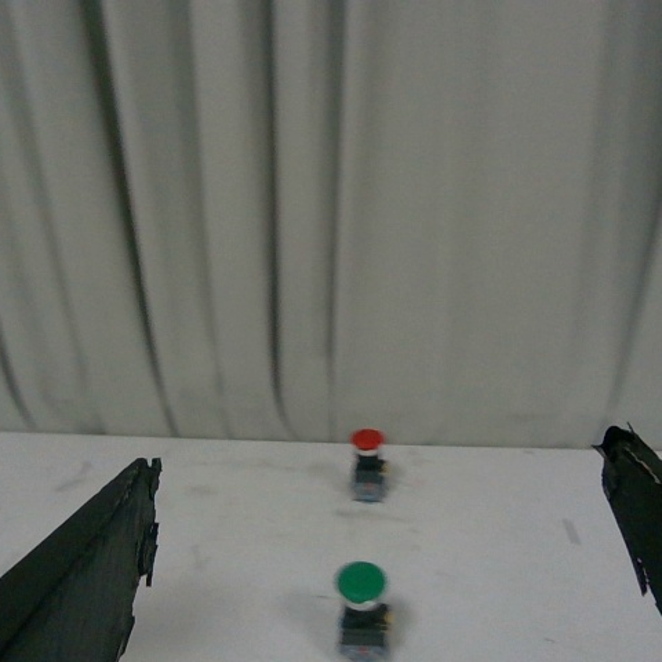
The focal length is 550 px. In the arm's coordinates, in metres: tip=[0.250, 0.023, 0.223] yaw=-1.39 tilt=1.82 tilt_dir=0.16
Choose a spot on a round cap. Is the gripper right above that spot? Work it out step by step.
Round cap: at (359, 579)
Spot straight below the gripper: below the image
Error right in the image ≈ 0.017 m
Error up in the image ≈ 0.246 m
Image right, in the arm's axes = (cos(yaw), sin(yaw)) = (cos(-1.39), sin(-1.39)) = (0.180, -0.984)
Image up, in the arm's axes = (-sin(yaw), cos(yaw)) = (0.984, 0.180)
Move = error right × image right + error up × image up = 0.017 × (0.180, -0.984) + 0.246 × (0.984, 0.180) = (0.245, 0.028) m
Goal = tip + move = (0.250, 0.023) + (0.245, 0.028) = (0.495, 0.051) m
Distance to move = √(0.245² + 0.028²) = 0.247 m
Lined up (within 0.02 m)? 0.247 ≥ 0.02, so no
